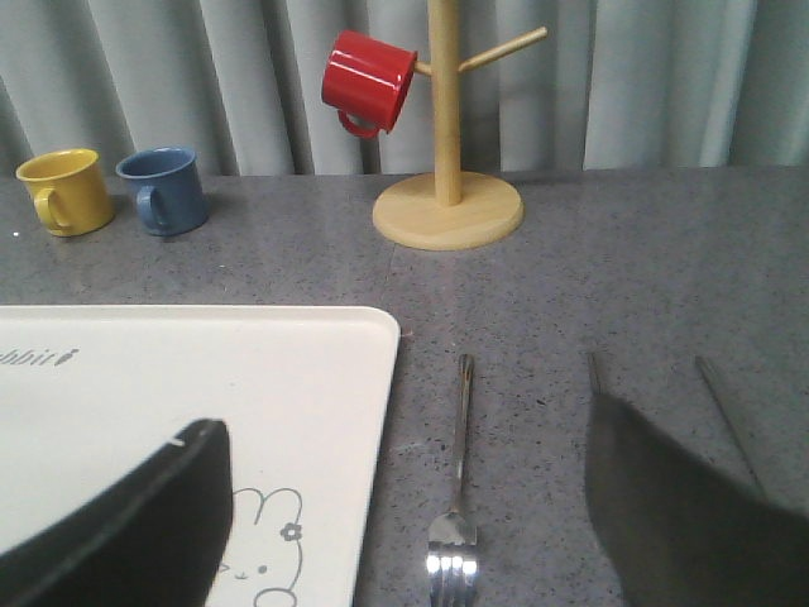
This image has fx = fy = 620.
What's the image-vertical offset of the silver fork seen at (453, 536) from the gripper's line in the wrist camera in millimetres? Answer in JSON. Count down as positive.
Answer:
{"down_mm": 161}
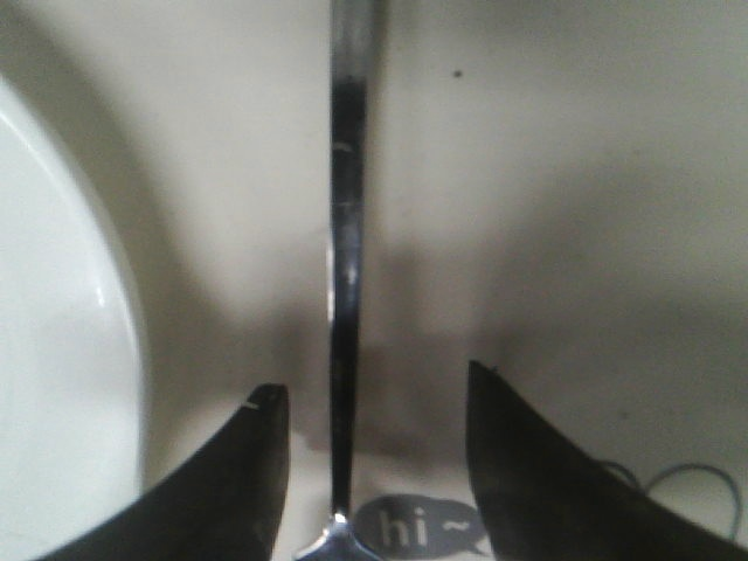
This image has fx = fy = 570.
What's the image-vertical offset of the spoon seen at (339, 542) from the gripper's line in the wrist camera in millimetres? Answer in JSON. Count down as positive.
Answer:
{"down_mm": 30}
